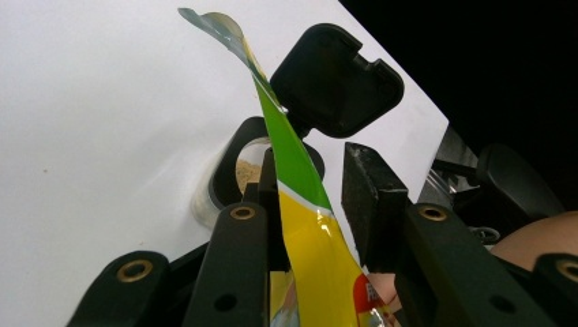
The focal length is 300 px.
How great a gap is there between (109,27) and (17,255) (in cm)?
19.9

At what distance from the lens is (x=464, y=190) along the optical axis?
1.461m

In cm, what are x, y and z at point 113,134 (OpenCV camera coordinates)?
(-14.5, -2.4, 24.3)

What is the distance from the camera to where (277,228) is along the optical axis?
86 millimetres

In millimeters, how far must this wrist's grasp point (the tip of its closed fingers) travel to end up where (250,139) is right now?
106

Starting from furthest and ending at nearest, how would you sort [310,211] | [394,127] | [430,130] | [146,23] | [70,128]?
[430,130] → [394,127] → [146,23] → [70,128] → [310,211]

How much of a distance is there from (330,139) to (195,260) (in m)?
0.293

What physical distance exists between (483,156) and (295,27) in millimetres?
294

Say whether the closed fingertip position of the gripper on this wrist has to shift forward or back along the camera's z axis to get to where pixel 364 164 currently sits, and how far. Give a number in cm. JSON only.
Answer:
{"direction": "back", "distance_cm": 2.0}

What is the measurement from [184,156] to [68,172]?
0.086 m

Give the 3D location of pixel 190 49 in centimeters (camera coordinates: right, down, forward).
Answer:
(-10.0, -11.6, 29.9)

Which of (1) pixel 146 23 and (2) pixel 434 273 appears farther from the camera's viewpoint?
(1) pixel 146 23

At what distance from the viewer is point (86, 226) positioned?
21.6 centimetres

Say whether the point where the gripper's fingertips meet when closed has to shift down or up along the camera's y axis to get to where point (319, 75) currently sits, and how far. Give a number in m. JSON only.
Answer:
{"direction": "up", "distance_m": 0.058}

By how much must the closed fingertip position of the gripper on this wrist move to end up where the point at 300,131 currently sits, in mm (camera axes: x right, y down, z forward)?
(-1, -27, 116)

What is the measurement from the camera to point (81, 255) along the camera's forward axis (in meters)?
0.210

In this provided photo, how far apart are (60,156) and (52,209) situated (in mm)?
40

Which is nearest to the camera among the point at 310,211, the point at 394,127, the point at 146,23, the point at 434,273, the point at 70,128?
the point at 434,273

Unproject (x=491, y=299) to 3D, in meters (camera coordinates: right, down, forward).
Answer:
(0.035, 0.023, 0.050)

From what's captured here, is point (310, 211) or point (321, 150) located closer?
point (310, 211)

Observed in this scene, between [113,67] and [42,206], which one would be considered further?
[113,67]

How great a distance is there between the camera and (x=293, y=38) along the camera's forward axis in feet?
1.211

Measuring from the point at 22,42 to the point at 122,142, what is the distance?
10.7 centimetres

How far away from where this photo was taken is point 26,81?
0.226m

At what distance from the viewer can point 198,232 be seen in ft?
0.826

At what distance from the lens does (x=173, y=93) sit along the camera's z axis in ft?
0.911

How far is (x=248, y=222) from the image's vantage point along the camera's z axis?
0.072m
